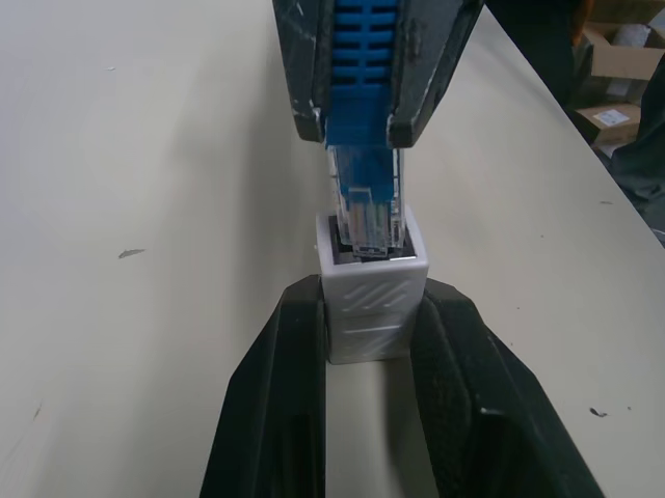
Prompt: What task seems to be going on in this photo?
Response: A clear-tipped blue connector is being plugged into or pulled out of a small white coupler.

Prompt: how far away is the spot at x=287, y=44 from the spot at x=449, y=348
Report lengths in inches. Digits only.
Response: 2.1

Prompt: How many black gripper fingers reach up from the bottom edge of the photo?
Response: Two fingers

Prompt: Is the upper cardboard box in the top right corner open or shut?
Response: The upper cardboard box is open.

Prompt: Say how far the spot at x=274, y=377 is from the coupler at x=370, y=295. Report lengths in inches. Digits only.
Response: 1.0

